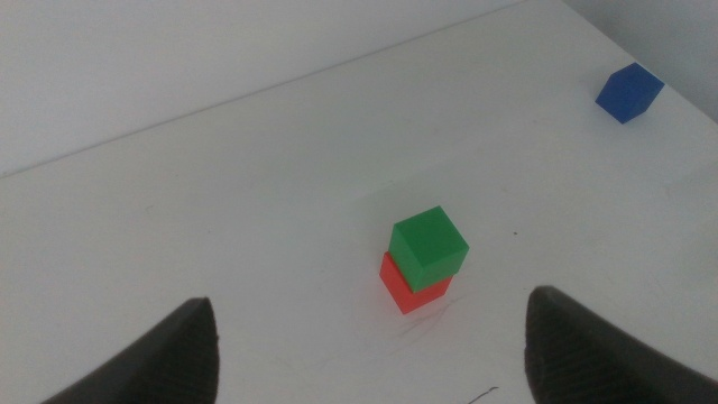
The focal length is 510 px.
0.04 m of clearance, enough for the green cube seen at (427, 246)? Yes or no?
No
